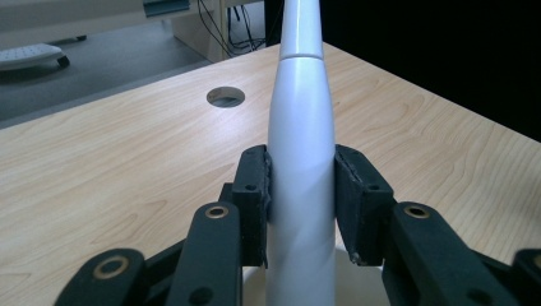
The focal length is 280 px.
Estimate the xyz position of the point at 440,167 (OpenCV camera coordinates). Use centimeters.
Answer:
(18.0, 1.5, 29.2)

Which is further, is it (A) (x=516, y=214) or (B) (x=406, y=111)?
(B) (x=406, y=111)

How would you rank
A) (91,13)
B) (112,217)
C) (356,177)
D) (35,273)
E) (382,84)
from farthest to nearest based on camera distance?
(91,13), (382,84), (112,217), (35,273), (356,177)

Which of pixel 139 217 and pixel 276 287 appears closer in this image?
pixel 276 287

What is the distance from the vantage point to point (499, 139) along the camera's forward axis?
13.12 inches

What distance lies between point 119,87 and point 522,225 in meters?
1.526

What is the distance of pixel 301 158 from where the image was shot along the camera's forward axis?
92 mm

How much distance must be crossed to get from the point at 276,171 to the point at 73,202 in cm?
21.9

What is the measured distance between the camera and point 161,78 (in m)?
1.440

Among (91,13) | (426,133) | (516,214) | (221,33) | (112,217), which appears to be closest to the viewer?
(112,217)

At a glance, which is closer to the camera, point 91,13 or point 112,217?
point 112,217

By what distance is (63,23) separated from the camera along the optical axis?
3.366 ft

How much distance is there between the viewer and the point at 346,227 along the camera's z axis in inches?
3.33

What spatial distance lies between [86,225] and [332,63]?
0.391 meters

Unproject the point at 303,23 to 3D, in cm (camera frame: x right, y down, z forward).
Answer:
(1.2, -4.7, 10.0)

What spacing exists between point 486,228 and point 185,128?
30.6 cm

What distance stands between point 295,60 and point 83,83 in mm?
1597

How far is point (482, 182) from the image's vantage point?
280 millimetres

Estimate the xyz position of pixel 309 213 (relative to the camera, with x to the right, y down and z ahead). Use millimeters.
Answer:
(13, 20, 90)

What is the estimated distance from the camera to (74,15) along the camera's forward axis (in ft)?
3.393

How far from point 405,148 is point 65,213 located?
1.091 ft

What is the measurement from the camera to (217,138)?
0.300 m

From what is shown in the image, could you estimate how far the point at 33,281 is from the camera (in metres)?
0.186
